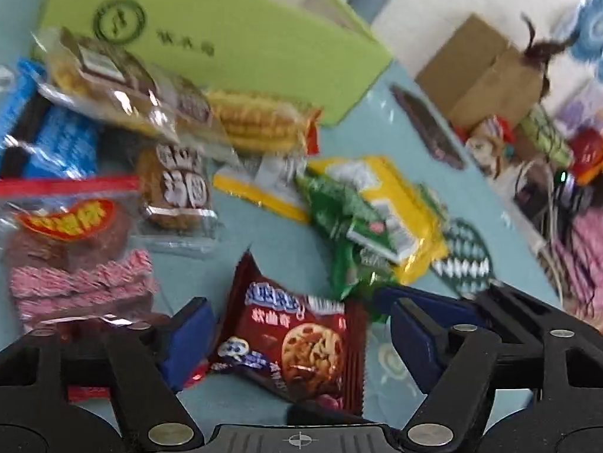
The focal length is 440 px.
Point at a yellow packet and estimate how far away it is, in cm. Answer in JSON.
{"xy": [413, 223], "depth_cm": 32.6}
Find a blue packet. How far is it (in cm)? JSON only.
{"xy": [61, 151], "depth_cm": 18.8}
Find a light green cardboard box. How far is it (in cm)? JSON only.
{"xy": [206, 6], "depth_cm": 26.8}
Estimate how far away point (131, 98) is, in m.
0.186
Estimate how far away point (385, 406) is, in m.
0.230
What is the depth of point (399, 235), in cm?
31.0
